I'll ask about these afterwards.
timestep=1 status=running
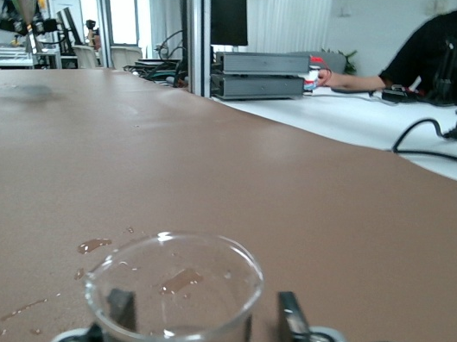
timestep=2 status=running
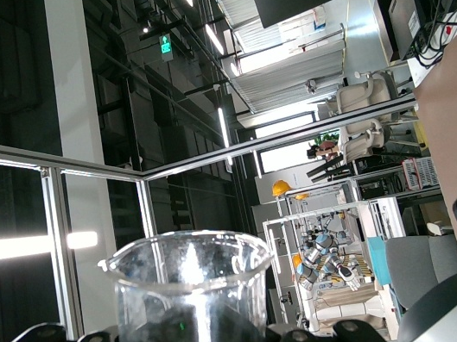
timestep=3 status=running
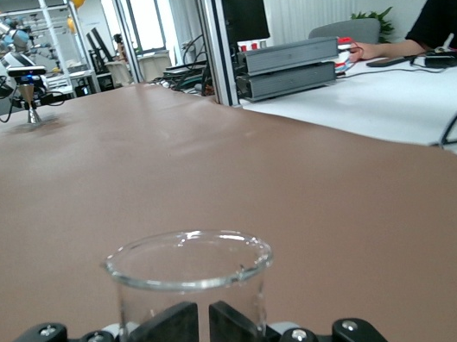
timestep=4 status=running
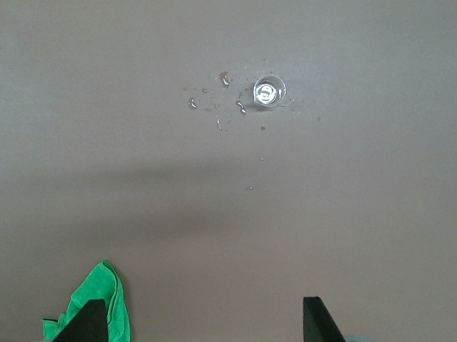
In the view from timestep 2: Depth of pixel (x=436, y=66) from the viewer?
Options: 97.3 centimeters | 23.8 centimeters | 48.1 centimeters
97.3 centimeters
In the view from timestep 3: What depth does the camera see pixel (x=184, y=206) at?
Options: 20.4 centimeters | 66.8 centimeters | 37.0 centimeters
37.0 centimeters
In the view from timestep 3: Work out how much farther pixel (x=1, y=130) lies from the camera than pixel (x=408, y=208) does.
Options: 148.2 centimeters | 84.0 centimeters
84.0 centimeters
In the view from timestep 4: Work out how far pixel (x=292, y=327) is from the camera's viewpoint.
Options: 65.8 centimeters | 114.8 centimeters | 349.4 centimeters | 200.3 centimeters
65.8 centimeters
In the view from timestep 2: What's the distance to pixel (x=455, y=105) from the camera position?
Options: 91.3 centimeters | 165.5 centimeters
91.3 centimeters
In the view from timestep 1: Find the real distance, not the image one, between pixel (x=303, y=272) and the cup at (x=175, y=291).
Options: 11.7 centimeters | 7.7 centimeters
7.7 centimeters
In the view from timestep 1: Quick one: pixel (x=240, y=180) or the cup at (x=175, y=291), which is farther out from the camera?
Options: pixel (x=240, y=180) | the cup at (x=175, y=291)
pixel (x=240, y=180)
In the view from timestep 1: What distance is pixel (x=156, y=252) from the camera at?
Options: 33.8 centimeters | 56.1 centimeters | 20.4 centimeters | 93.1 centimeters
20.4 centimeters
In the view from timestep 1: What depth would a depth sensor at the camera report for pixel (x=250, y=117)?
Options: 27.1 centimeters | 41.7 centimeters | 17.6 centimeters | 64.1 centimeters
64.1 centimeters
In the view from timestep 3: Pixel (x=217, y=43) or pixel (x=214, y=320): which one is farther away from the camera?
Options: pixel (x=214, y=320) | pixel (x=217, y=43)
pixel (x=217, y=43)
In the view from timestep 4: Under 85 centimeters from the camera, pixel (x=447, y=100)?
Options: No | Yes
Yes
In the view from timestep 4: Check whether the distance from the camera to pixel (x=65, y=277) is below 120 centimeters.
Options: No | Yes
Yes
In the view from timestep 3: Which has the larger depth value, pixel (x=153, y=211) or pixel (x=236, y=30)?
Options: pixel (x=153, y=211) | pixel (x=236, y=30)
pixel (x=236, y=30)
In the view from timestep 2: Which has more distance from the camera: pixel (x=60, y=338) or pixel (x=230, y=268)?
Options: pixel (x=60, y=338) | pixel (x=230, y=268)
pixel (x=230, y=268)
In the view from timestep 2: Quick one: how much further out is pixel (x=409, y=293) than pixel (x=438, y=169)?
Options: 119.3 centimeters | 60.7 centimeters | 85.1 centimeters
85.1 centimeters
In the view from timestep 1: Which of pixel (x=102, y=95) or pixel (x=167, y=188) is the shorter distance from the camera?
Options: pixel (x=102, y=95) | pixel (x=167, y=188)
pixel (x=167, y=188)
